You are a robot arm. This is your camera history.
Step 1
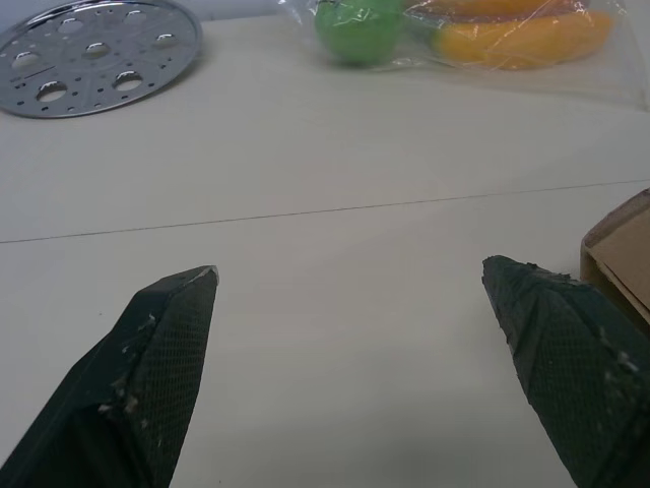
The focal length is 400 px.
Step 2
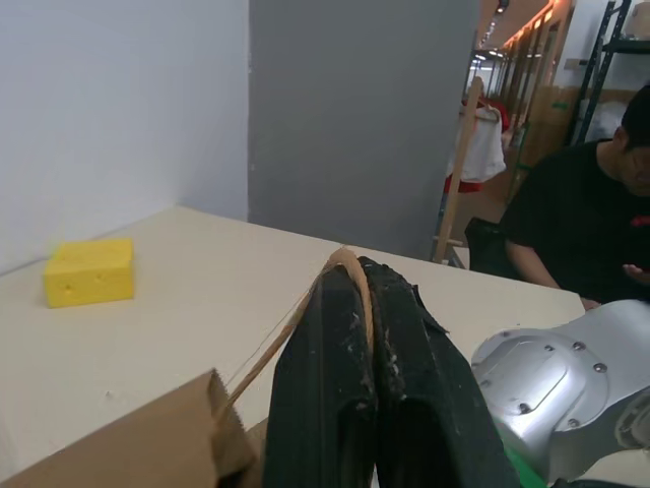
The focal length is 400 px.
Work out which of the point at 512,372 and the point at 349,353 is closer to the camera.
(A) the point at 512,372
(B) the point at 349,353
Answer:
(B)
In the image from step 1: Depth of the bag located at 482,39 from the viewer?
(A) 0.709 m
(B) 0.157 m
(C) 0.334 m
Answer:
(C)
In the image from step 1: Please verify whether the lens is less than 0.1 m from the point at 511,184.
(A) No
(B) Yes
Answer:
(A)
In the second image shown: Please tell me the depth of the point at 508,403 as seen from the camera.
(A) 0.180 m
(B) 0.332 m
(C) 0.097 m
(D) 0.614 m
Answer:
(A)
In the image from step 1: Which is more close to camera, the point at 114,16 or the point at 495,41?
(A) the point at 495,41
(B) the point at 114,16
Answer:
(A)
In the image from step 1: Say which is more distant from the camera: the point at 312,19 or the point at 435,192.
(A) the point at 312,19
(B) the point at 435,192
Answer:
(A)
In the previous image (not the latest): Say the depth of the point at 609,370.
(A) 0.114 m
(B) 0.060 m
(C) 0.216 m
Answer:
(B)
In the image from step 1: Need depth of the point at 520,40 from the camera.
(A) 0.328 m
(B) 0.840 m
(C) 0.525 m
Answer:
(A)
